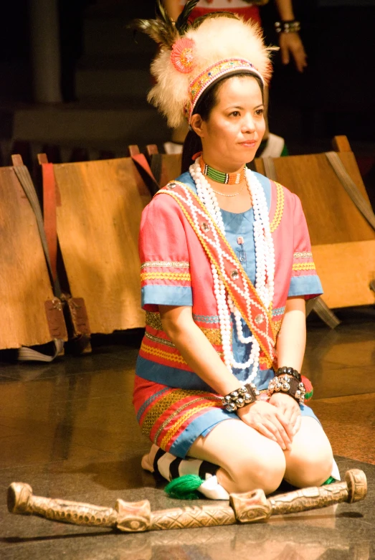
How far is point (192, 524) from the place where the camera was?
4.25 metres

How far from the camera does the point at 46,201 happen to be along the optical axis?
26.6ft

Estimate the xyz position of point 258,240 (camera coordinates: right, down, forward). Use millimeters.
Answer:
(188, -104, 5000)

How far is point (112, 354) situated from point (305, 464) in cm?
352

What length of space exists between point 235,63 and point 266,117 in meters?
4.02

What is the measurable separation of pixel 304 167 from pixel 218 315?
14.1ft

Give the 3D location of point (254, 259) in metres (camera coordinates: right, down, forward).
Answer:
(0.18, -0.06, 5.00)

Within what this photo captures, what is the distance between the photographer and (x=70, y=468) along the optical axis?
5.18 meters

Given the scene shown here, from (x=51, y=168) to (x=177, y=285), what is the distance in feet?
11.5

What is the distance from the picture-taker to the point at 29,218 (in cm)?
802

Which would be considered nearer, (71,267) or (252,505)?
(252,505)

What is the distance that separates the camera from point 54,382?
7156 millimetres

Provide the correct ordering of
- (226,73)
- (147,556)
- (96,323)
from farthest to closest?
1. (96,323)
2. (226,73)
3. (147,556)

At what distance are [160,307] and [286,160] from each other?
431cm

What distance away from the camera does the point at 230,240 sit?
497 cm

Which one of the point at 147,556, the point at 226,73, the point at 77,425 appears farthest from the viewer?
the point at 77,425

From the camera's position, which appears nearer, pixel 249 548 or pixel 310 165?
pixel 249 548

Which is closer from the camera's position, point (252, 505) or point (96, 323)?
point (252, 505)

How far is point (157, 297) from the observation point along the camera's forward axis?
4.70m

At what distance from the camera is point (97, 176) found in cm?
838

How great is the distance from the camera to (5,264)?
780 centimetres

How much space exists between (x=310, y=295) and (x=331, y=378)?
1.95m

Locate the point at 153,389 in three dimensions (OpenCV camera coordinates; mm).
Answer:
(-91, 291, 5004)
